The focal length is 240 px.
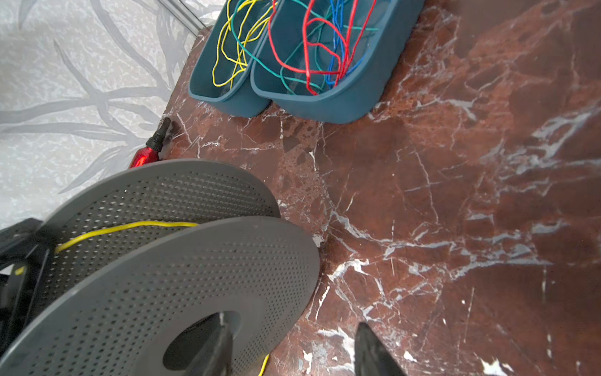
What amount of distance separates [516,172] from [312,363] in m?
0.220

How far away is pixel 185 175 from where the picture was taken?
15.7cm

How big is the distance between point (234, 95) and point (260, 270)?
257 mm

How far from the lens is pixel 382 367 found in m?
0.069

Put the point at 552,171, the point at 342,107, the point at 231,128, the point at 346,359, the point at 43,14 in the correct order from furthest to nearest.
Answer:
the point at 43,14
the point at 231,128
the point at 342,107
the point at 346,359
the point at 552,171

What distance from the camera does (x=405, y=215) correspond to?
21.8cm

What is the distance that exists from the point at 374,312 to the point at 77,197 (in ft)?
0.729

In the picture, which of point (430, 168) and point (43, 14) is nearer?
point (430, 168)

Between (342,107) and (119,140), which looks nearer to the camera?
(342,107)

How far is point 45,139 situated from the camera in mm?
504

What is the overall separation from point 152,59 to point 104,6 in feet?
0.417

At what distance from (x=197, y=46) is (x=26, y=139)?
0.414 metres

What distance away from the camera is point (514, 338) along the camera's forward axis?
159mm

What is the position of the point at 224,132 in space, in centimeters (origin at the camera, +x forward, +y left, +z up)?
(42.5, 13.5, 9.1)

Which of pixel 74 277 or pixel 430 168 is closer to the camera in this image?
pixel 74 277

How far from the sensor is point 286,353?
0.775 feet

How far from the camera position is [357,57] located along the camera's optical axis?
0.299 metres

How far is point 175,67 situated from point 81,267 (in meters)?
0.677

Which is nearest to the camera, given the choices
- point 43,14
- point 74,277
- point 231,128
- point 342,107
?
point 74,277

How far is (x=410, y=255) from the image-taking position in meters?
0.206

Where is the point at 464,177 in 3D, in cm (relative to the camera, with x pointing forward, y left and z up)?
(20.3, -13.1, 0.8)

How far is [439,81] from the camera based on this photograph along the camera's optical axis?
23.9 cm

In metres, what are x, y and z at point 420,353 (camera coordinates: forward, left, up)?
(0.181, -0.088, -0.114)
